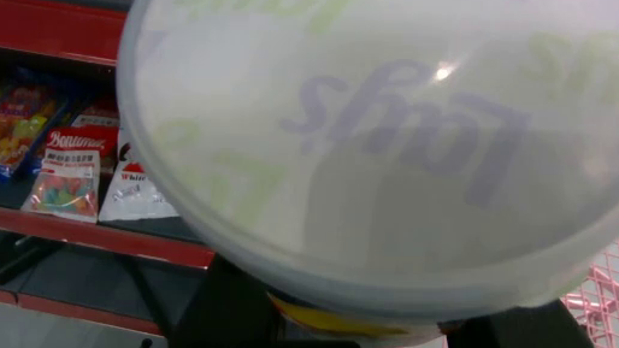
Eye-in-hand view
In terms of distance from the camera, does the point at <99, 346> exceed the point at <110, 143>?
[A] No
[B] Yes
B
What's the depth of the point at <159, 292> in this frame?
[A] 186 centimeters
[B] 99 centimeters
B
Distance of the point at <62, 142> from the lens?
[A] 132 centimeters
[B] 482 centimeters
[C] 253 centimeters
[D] 69 centimeters
D
For the point at <28, 317> and the point at <69, 186>, whose distance to the camera is larger?
[A] the point at <28, 317>
[B] the point at <69, 186>
A
what depth is the point at <75, 332> at
[A] 51 centimeters
[B] 393 centimeters
[C] 101 centimeters
[D] 199 centimeters
C
In three-dimensional space, how far apart are the point at <159, 292> and the point at <28, 317>?
[A] 35 centimeters
[B] 74 centimeters
A
Please estimate how far the point at <75, 332> lies from the point at <110, 143>.
[A] 60 centimeters
[B] 7 centimeters
[C] 29 centimeters
[D] 14 centimeters
A
